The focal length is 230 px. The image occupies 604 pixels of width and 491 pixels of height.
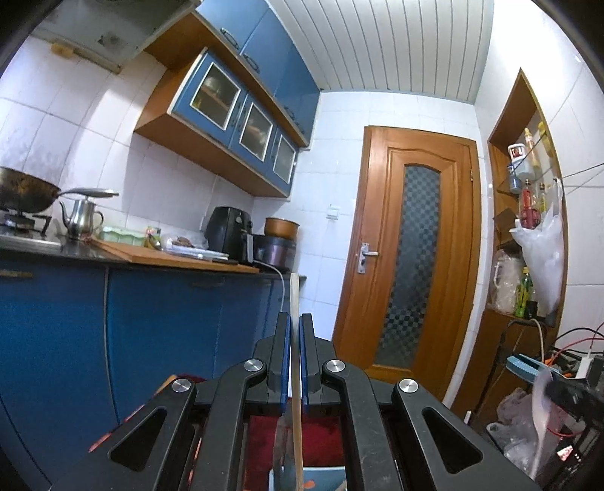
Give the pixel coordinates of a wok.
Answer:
(26,188)

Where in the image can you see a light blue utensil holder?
(324, 478)

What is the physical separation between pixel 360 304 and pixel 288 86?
144.5 cm

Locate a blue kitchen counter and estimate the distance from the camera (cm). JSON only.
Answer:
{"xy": [160, 308], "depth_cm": 58.3}

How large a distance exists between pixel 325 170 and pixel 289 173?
0.856 ft

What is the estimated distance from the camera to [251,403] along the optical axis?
0.211 feet

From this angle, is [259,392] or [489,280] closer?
[259,392]

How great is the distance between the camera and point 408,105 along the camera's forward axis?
1375 millimetres

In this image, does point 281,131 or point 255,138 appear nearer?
point 255,138

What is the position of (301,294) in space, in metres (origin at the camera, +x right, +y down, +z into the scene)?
(0.033, 0.243, 1.573)

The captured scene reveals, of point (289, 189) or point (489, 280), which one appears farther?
point (289, 189)

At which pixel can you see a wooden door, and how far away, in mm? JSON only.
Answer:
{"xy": [411, 249], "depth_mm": 1290}

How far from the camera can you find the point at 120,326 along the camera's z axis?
46.0 centimetres

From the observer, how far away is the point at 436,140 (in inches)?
49.99

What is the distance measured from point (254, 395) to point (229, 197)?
1574mm

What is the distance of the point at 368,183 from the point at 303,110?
0.715 meters

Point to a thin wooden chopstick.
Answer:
[295, 295]

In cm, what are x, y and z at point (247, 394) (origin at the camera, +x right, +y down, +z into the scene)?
(-1.6, 4.5, 6.8)

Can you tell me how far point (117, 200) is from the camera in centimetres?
79.3

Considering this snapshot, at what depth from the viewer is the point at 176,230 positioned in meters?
1.152

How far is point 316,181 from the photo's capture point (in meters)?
1.604

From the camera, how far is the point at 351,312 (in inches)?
52.91
